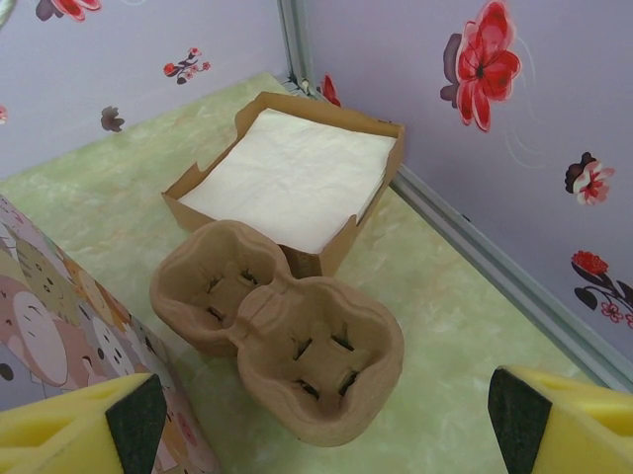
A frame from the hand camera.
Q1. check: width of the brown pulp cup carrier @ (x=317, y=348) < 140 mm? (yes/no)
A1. Yes

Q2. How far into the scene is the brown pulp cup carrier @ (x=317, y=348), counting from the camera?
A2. It's 314 mm away.

